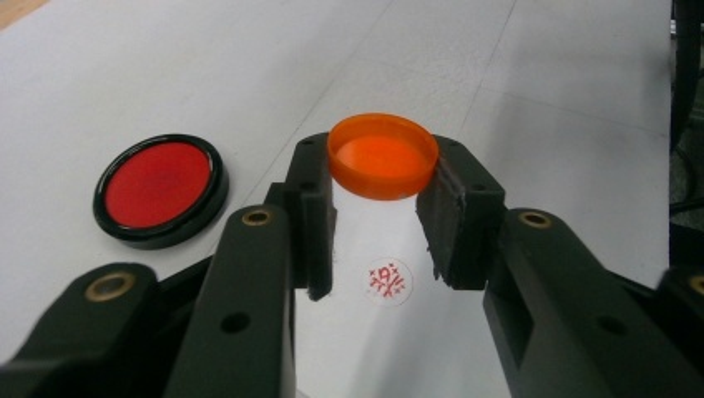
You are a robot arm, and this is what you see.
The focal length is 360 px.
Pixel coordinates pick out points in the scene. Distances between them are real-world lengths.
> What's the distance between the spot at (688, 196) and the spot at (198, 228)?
It's about 127.9 cm.
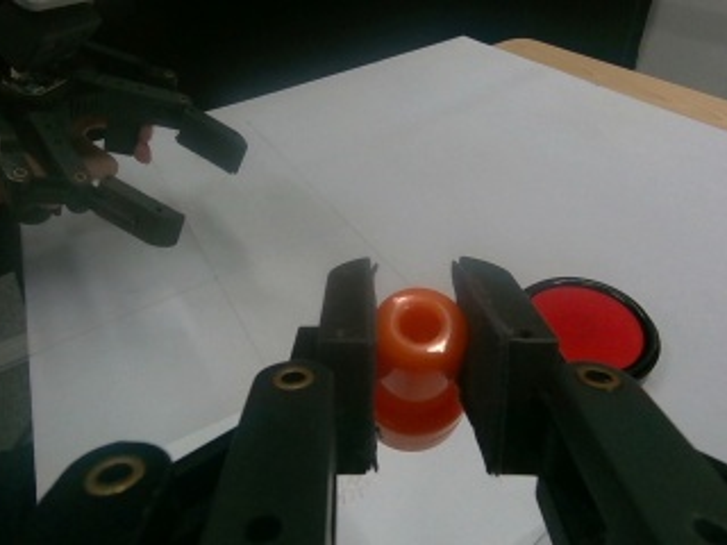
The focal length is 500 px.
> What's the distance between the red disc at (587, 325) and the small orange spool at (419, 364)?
It's about 17.5 cm.
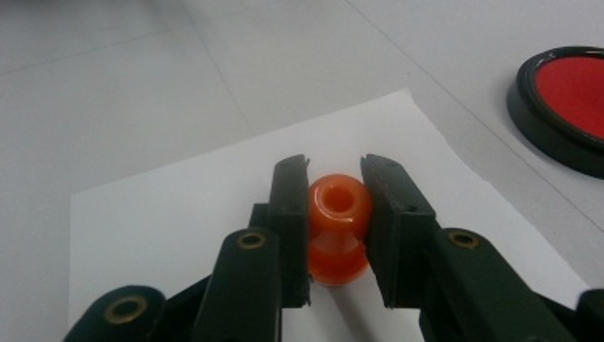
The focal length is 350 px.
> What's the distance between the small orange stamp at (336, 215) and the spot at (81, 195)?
It's about 10.5 cm.
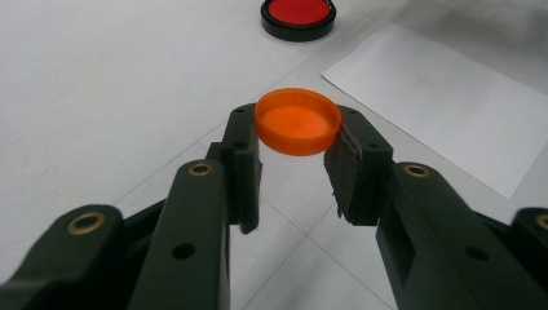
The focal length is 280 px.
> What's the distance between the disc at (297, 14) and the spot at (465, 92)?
It's about 15.2 cm.
